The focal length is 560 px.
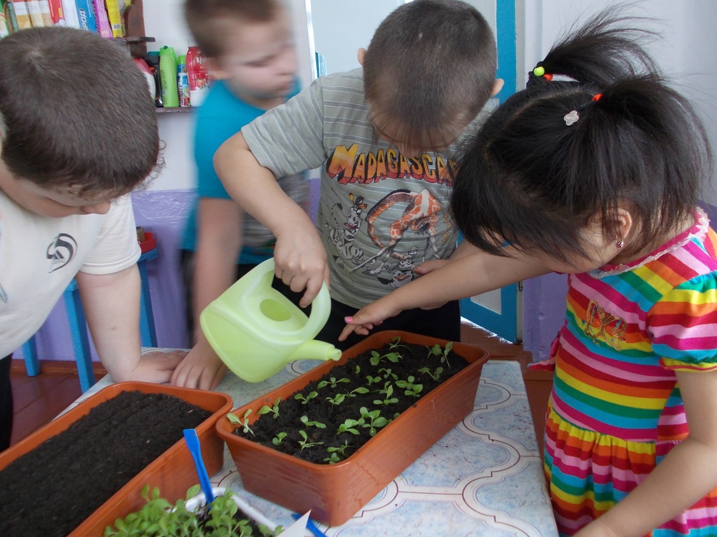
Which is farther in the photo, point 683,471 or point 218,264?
point 218,264

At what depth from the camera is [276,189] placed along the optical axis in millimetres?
994

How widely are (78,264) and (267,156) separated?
0.41 meters

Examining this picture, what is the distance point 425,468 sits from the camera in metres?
0.79

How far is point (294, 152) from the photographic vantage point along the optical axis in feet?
3.39

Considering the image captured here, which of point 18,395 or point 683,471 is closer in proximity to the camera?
point 683,471

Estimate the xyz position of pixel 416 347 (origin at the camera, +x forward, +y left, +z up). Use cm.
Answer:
(103, -11, -14)

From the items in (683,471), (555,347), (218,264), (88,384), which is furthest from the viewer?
(88,384)

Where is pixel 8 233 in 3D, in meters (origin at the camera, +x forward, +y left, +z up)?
(0.88, 0.54, 0.05)

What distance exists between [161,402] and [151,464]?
0.69 ft

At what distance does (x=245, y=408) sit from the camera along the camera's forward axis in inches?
31.8

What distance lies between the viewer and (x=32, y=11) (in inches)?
105

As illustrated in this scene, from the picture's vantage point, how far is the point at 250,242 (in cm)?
129

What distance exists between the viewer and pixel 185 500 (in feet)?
2.38

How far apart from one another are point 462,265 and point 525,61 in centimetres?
158

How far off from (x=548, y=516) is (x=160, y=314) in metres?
2.59

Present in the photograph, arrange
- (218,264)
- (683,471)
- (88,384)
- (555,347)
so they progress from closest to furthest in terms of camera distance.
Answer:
(683,471) → (555,347) → (218,264) → (88,384)

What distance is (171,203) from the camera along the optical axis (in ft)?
9.39

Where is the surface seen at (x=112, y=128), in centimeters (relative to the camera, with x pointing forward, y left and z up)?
(76, 33, 19)

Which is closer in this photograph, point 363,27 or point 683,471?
point 683,471

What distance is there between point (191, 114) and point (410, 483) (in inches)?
94.6

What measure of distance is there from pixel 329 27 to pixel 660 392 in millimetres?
2584

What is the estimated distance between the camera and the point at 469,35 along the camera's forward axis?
33.0 inches
